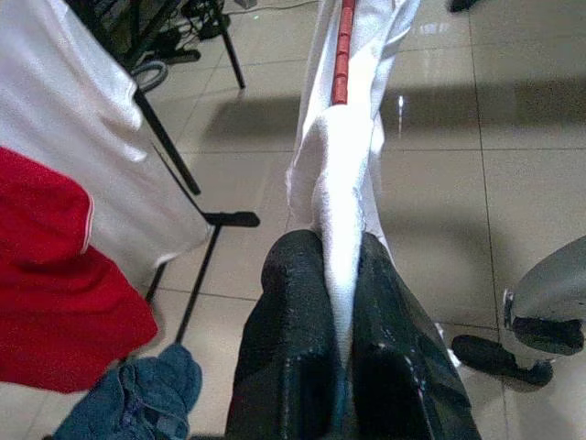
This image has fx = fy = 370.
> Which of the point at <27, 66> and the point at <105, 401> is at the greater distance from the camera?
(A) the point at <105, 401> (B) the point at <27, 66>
A
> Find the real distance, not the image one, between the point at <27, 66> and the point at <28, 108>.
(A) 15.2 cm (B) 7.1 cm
B
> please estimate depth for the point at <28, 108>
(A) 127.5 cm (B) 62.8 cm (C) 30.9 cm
B
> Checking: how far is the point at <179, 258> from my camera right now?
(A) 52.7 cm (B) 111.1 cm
B
